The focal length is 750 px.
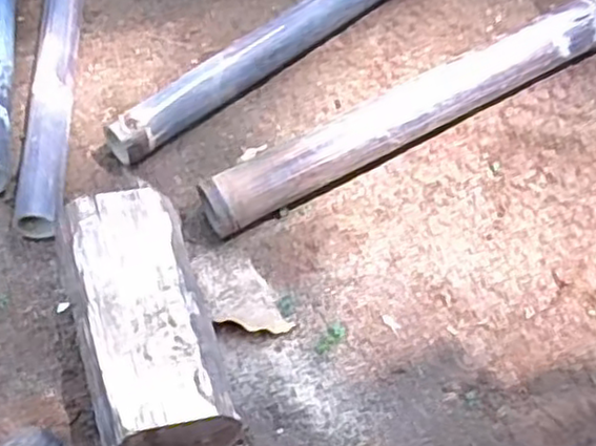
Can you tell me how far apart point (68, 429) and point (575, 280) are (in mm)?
602

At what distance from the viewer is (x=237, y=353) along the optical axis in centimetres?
81.7

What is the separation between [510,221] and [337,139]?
0.234 meters

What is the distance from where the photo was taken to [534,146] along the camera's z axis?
100.7cm

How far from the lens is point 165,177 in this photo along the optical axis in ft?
3.071

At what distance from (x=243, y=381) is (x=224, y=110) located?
0.381 m

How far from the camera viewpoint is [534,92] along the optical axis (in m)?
1.041

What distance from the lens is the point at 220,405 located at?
652mm

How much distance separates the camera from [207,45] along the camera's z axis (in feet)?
3.484

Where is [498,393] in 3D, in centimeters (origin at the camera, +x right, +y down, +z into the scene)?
(21.2, 18.6, 83.0)

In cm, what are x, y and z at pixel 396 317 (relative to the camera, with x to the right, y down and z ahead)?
(10.7, 10.9, 86.0)

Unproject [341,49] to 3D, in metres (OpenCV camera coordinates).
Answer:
(0.053, -0.237, 1.065)

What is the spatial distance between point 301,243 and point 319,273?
4.5 centimetres

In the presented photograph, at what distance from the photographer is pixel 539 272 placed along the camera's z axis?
91.5cm

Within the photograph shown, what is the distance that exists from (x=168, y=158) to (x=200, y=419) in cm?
41.1

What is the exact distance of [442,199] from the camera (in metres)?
0.949

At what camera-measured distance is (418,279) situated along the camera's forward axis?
2.914 feet

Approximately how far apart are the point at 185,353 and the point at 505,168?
1.669 feet
